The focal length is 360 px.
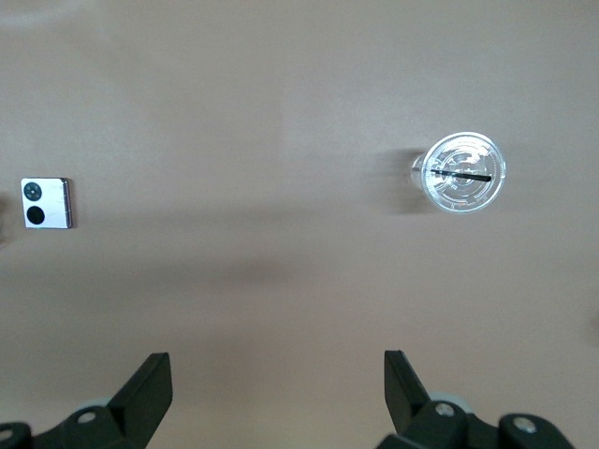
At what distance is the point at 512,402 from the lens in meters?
0.613

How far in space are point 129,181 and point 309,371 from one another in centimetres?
44.9

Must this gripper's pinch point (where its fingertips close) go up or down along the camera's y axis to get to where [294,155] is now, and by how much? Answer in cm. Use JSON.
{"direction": "up", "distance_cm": 17.1}

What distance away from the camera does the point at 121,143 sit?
0.593 metres

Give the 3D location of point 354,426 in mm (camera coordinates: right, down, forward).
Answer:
(94, 359, 644)

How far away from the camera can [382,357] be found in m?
0.618

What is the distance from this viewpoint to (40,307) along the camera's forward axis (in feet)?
2.155

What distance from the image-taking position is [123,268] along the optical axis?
631mm

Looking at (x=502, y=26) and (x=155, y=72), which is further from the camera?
(x=155, y=72)

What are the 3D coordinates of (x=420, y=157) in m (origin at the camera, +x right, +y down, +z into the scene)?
(0.183, -0.106, 0.557)

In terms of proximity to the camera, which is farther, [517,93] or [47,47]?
[47,47]

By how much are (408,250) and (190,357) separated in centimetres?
42.7

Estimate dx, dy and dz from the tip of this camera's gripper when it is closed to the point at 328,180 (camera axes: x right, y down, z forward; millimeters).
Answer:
(54, -133, 411)

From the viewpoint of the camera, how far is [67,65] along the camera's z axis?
57.8cm

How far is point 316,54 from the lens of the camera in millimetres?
545

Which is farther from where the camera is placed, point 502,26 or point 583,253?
point 583,253

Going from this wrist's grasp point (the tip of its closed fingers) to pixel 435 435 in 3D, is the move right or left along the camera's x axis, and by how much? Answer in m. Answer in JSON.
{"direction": "right", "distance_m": 0.046}

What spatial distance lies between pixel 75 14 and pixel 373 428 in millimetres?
851

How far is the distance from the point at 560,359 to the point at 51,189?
2.934ft

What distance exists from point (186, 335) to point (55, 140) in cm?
39.9

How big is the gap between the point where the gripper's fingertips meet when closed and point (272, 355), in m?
0.501

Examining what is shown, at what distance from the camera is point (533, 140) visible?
54.0 centimetres

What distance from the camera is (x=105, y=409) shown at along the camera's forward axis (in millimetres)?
106

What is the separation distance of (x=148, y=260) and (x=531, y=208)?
630 millimetres

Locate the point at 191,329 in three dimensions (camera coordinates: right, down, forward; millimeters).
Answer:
(-195, 184, 639)

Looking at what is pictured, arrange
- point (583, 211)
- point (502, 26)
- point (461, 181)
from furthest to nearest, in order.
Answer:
1. point (583, 211)
2. point (502, 26)
3. point (461, 181)

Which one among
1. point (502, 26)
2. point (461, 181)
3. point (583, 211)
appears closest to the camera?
point (461, 181)
